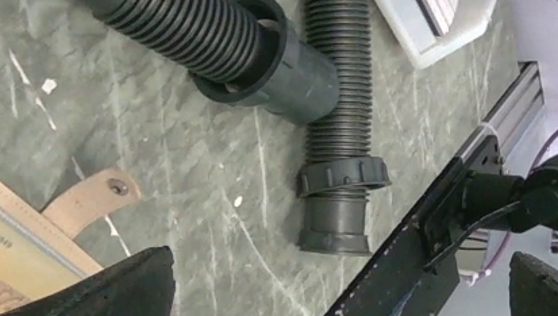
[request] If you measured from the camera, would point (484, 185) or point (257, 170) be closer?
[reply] point (257, 170)
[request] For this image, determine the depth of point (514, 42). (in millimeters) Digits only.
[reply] 755
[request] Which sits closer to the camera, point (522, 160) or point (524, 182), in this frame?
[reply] point (524, 182)
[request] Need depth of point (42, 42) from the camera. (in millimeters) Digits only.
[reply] 310
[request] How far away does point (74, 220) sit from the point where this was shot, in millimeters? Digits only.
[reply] 319
